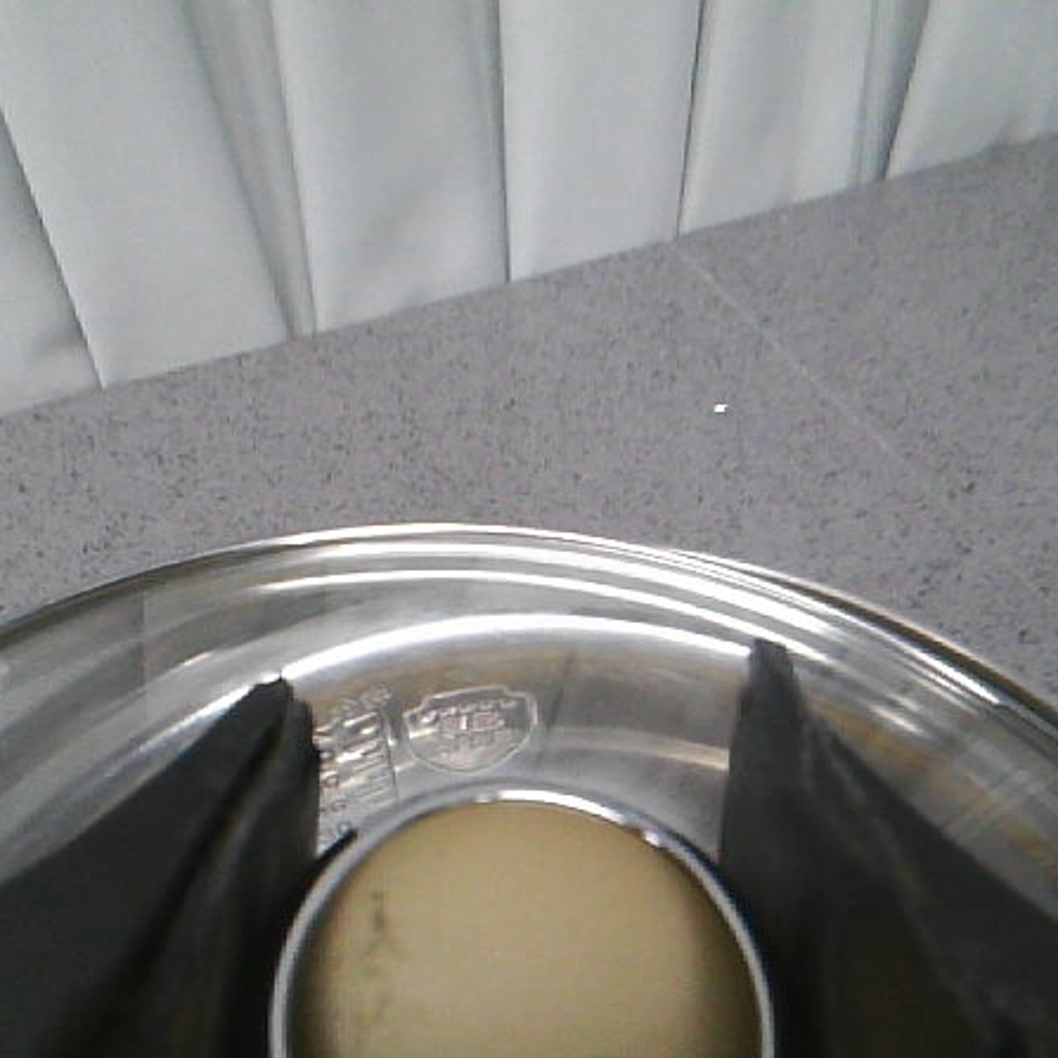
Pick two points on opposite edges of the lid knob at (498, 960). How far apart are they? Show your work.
Real size ≈ 4.0 cm
Edges: (280, 960), (763, 960)
Size in pixels = 763 - 280 = 483 px
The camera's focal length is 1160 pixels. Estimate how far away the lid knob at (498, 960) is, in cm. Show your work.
Distance = focal length * real size / size in pixels = 1160 * 4.0 / 483 = 9.6 cm
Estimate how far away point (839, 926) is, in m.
0.091
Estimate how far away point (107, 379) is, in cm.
49.0
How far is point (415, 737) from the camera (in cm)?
19.7
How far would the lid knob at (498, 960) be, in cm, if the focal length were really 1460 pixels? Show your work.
Distance = focal length * real size / size in pixels = 1460 * 4.0 / 483 = 12.1 cm
